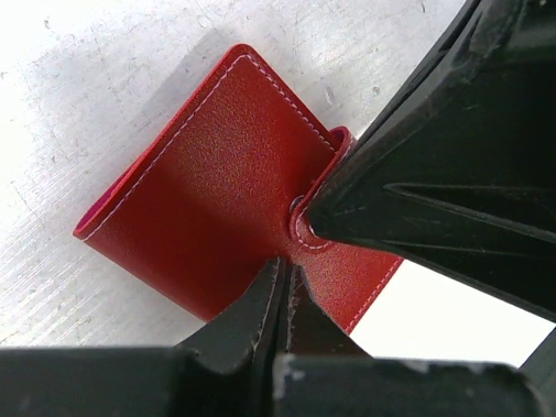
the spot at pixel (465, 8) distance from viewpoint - 10 cm
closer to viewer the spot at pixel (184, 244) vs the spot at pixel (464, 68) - the spot at pixel (464, 68)
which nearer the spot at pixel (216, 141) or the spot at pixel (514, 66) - the spot at pixel (514, 66)
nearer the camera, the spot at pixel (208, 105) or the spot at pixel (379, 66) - the spot at pixel (208, 105)
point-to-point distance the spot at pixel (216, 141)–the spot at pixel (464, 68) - 8 cm
